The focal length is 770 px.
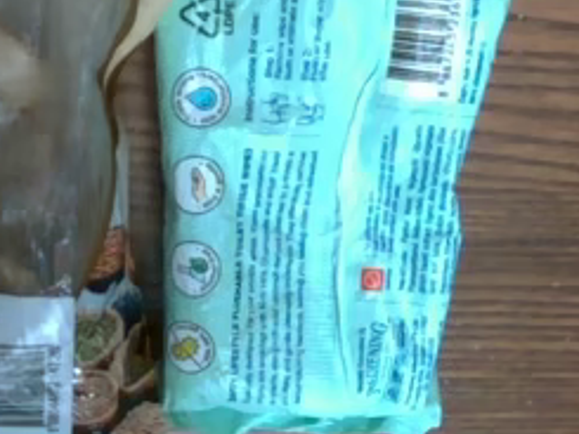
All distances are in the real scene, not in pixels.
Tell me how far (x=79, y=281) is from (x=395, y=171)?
7.4 centimetres

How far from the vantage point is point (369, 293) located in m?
0.181

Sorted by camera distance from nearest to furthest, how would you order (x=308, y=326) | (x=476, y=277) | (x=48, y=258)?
(x=48, y=258) → (x=308, y=326) → (x=476, y=277)

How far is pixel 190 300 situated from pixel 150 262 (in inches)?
1.05

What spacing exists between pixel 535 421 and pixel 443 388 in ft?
0.108

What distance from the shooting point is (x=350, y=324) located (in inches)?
7.17

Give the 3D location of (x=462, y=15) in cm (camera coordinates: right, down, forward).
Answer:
(3.6, -4.3, 16.6)

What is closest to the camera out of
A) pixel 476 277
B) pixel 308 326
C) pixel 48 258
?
pixel 48 258

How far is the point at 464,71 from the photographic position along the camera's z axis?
0.168 meters

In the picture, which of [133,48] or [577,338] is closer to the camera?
[133,48]

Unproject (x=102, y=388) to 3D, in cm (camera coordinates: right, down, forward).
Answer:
(-4.2, 3.8, 16.9)

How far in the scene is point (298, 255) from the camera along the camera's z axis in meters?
0.180

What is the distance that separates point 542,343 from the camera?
22.7 centimetres

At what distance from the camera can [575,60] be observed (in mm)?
202

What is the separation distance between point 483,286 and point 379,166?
60 mm

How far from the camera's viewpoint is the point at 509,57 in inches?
7.81

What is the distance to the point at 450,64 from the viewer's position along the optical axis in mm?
168

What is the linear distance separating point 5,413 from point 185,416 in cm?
4.3

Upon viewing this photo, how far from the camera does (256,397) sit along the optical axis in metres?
0.182

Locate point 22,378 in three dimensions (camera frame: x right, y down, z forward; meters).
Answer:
(-0.057, 0.034, 0.159)

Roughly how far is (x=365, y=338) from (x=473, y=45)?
0.070 m

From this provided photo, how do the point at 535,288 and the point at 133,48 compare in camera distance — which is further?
the point at 535,288
